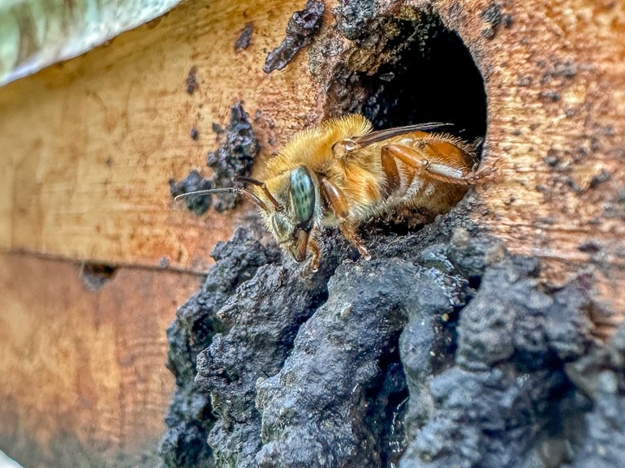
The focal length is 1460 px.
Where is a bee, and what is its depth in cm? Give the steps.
Position in the image: (358, 180)
Edge pixels: (257, 204), (476, 152)
Span in the image = √((476 − 257)² + (204 − 152)²) = 225 px
Actual span ≈ 1.1 cm
Distance from the camera = focal length × actual span / span in the image = 1460 × 1.1 / 225 = 7.1 cm
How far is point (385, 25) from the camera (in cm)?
6.6
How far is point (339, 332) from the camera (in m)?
0.06
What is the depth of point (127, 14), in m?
0.08
